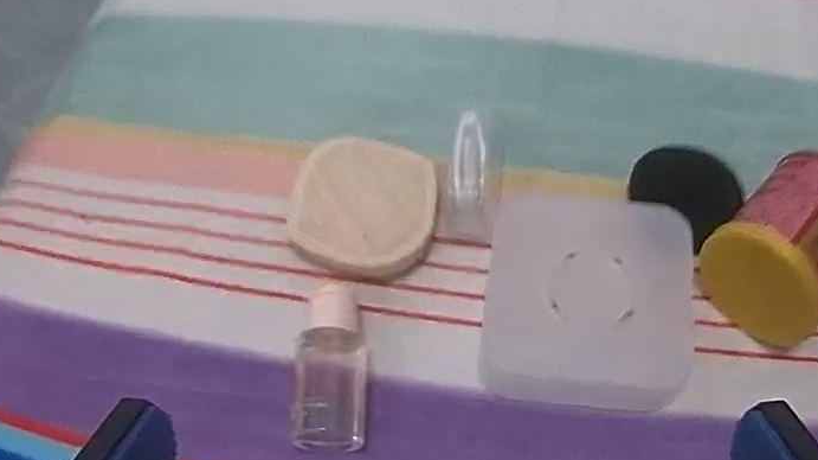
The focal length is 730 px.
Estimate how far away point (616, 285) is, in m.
0.27
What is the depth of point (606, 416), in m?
0.27
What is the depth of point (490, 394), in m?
0.27
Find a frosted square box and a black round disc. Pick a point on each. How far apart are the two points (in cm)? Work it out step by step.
Frosted square box: at (586, 302), depth: about 26.6 cm
Black round disc: at (681, 184), depth: about 31.2 cm
Difference in the image plane: about 6.9 cm
Depth difference = 31.2 - 26.6 = 4.6 cm
Distance = sqrt(difference in the image plane^2 + depth difference^2) = sqrt(6.9^2 + 4.6^2) = 8.3 cm
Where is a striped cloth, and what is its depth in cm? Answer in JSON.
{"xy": [574, 0], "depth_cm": 40.0}
